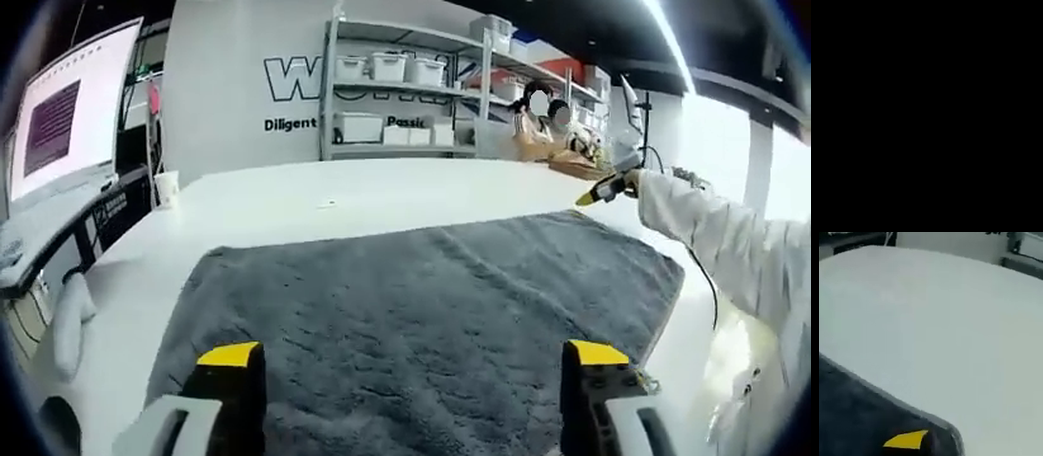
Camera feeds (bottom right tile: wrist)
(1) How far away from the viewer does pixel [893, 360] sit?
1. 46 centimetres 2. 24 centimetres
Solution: 2
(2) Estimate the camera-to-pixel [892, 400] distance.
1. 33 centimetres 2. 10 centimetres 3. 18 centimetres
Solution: 3
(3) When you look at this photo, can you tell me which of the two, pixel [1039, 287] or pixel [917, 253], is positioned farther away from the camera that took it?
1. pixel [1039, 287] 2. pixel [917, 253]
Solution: 2
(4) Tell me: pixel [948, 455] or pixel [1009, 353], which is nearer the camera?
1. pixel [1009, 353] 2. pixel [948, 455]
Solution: 2
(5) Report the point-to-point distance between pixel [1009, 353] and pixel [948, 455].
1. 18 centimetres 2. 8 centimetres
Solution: 1
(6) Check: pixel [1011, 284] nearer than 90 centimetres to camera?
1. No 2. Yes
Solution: 2
